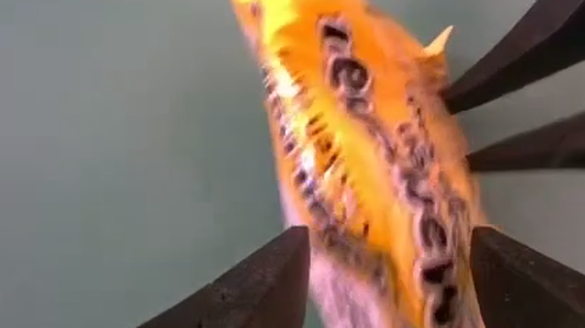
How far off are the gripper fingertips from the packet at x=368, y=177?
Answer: 2.2cm
